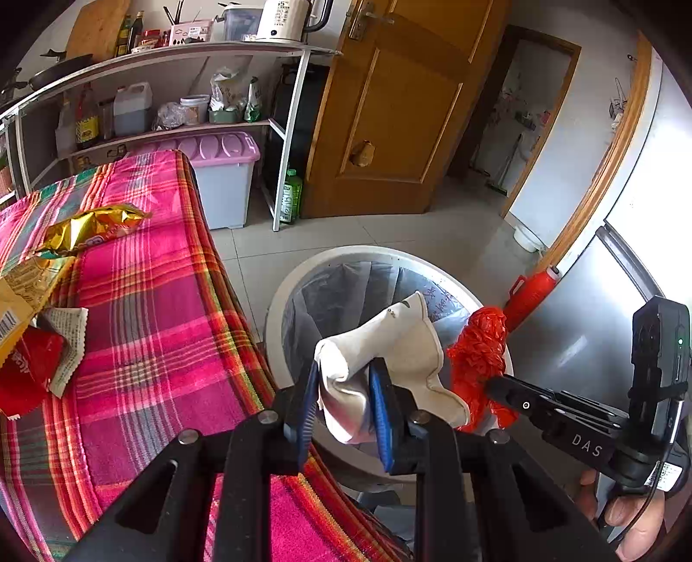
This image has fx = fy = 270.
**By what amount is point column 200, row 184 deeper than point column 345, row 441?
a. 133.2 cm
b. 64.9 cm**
b

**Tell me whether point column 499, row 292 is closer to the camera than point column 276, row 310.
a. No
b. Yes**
a

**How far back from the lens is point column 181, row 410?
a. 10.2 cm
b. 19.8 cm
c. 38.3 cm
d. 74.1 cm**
a

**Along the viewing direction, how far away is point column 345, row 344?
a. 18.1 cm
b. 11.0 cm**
b

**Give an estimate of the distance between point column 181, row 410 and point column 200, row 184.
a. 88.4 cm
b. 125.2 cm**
a

